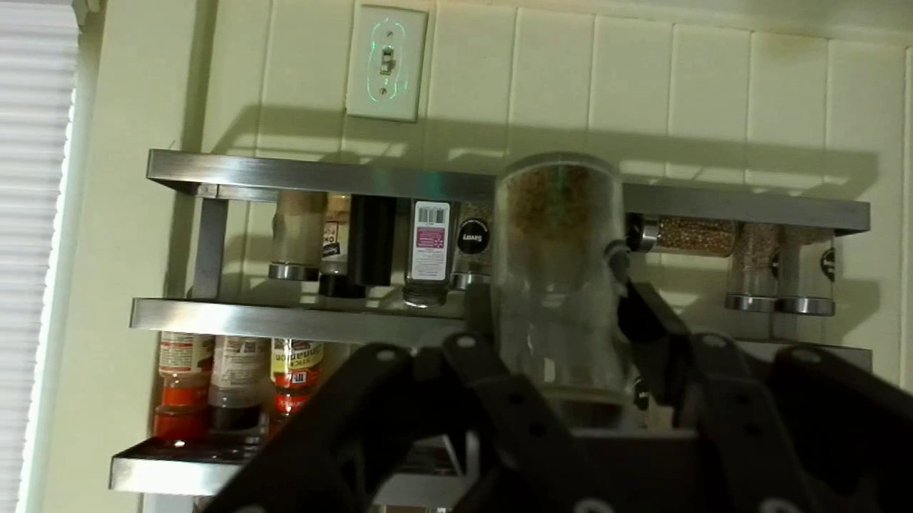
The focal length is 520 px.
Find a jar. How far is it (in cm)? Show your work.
Pixel: (559, 273)
Edge pixels: (493, 291), (624, 287)
Size in pixels = √((624 - 493)² + (291 - 287)²) = 131 px
True size ≈ 3.8 cm
Depth = focal length × true size / size in pixels = 520 × 3.8 / 131 = 15.1 cm
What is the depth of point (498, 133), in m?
0.53
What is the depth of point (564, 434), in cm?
8.7
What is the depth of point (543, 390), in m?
0.14
